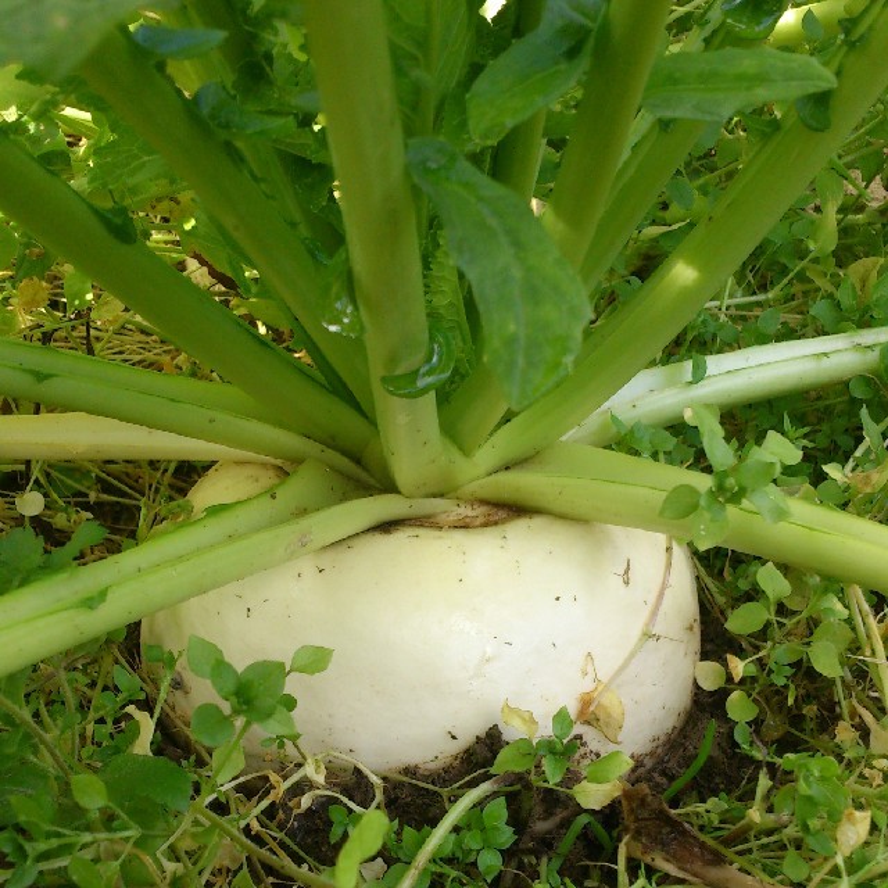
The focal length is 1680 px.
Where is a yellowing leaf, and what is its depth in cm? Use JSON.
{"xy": [602, 711], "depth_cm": 56.3}
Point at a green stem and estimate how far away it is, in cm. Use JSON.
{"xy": [221, 190], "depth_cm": 49.1}
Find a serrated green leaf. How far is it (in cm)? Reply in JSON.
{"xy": [507, 272], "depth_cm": 40.2}
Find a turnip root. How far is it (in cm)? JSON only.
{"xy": [464, 636], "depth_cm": 55.8}
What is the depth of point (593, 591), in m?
0.573
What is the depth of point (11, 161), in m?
0.473
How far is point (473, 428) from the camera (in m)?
0.561
